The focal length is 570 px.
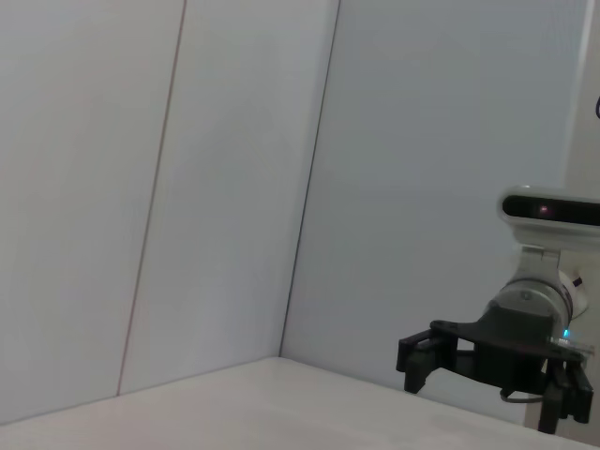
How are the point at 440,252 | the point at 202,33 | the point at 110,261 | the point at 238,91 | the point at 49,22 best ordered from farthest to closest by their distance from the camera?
the point at 440,252, the point at 238,91, the point at 202,33, the point at 110,261, the point at 49,22

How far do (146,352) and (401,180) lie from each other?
47.5cm

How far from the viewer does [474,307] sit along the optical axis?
848 millimetres

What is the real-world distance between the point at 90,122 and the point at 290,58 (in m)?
0.411

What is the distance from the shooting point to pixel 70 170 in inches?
21.07

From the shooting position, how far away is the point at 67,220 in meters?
0.539

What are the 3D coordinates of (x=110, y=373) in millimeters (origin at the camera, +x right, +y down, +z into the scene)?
(-198, 158, 622)

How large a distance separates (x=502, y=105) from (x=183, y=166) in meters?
0.487

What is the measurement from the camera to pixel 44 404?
1.811 feet

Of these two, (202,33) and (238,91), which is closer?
(202,33)

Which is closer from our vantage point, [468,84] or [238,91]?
[238,91]

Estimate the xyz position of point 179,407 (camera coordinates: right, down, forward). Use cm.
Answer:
(-12.8, 20.2, 64.3)

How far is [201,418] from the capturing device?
0.618m

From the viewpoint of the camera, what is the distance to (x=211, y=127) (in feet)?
2.357

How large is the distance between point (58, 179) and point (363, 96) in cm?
57.1

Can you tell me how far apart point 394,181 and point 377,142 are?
7.2cm

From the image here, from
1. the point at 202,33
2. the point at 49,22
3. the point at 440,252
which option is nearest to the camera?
the point at 49,22

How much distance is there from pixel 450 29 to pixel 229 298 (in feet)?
1.774

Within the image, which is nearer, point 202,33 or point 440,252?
point 202,33

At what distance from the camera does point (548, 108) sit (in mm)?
825

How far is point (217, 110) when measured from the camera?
728mm

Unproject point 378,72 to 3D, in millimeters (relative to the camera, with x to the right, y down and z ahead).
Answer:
(140, -257, 950)

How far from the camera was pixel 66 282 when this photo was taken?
55.1cm
